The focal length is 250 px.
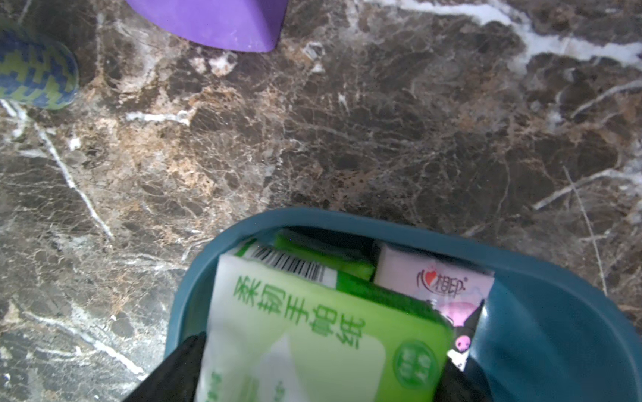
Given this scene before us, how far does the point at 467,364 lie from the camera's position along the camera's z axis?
143 millimetres

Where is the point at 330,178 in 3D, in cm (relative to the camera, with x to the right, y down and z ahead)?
(0.5, -1.2, 14.9)

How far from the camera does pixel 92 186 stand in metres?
0.154

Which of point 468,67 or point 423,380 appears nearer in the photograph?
point 423,380

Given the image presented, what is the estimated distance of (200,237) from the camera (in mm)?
154

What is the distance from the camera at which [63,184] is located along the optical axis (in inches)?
6.07

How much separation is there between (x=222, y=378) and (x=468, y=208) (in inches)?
5.63

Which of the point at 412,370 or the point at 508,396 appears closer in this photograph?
the point at 412,370

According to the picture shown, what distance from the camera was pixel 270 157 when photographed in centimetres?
14.9

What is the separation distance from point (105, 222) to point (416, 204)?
197 millimetres

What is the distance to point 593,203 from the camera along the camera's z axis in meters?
0.147

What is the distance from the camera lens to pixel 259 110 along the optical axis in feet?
0.483

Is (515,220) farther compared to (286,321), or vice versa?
(515,220)

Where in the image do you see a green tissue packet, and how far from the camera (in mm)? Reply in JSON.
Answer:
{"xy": [297, 321], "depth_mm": 66}

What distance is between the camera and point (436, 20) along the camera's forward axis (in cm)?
14.1

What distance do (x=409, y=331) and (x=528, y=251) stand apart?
4.93 inches

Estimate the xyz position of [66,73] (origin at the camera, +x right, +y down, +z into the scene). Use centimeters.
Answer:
(-15.4, -7.2, 14.1)

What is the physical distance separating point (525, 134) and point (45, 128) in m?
0.291
